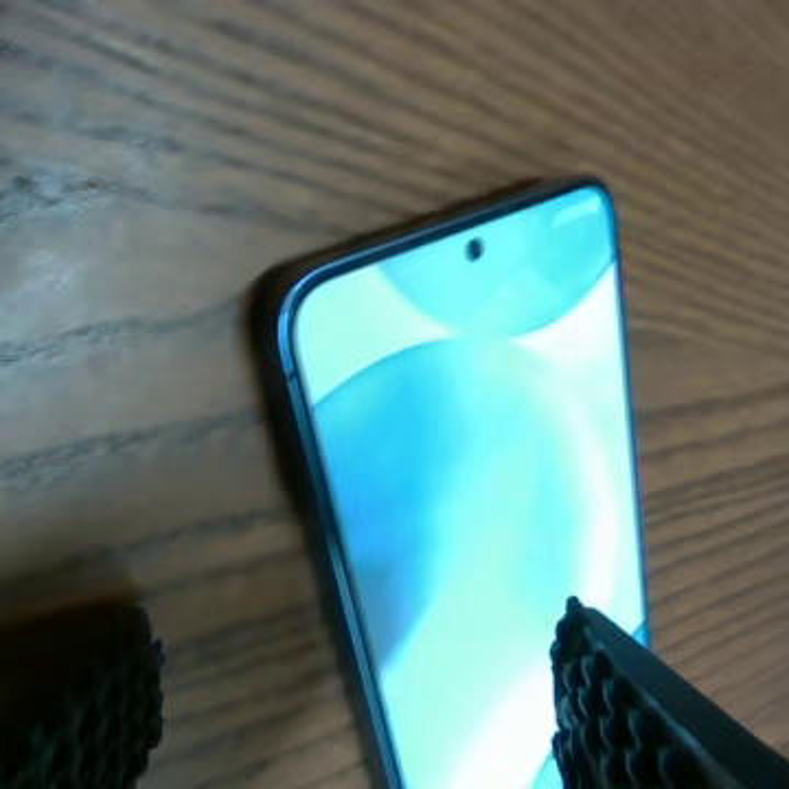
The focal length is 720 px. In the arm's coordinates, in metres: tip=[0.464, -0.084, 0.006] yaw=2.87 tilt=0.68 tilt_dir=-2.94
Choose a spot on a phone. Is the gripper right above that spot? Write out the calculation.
Phone: at (443, 329)
Where the gripper would land: (257, 596)
Error right in the picture ≈ 0.028 m
Error up in the picture ≈ 0.041 m
Picture right, in the arm's axes = (cos(yaw), sin(yaw)) = (cos(2.87), sin(2.87)) = (-0.963, 0.268)
Picture up, in the arm's axes = (-sin(yaw), cos(yaw)) = (-0.268, -0.963)
Move = error right × picture right + error up × picture up = 0.028 × (-0.963, 0.268) + 0.041 × (-0.268, -0.963) = (-0.038, -0.032) m
Goal = tip + move = (0.464, -0.084) + (-0.038, -0.032) = (0.426, -0.116) m
Distance to move = √((-0.038)² + (-0.032)²) = 0.050 m
Lined up (within 0.02 m)? 0.050 ≥ 0.02, so no
